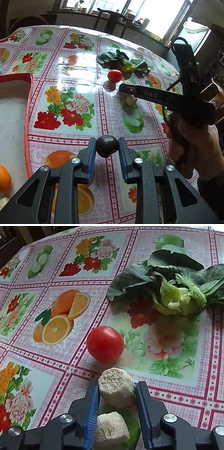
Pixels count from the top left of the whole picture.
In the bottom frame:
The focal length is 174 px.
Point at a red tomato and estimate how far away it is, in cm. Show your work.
Pixel: (105, 344)
Edges: (91, 330), (119, 358)
Size in pixels = √((119 − 91)² + (358 − 330)²) = 40 px
Physical size ≈ 3.2 cm
Distance = focal length × physical size ÷ size in pixels = 174 × 3.2 ÷ 40 = 13.9 cm
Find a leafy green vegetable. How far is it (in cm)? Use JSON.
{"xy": [185, 287], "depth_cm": 14.5}
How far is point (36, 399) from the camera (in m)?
0.148
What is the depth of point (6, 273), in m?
0.323
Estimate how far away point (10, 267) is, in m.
0.328
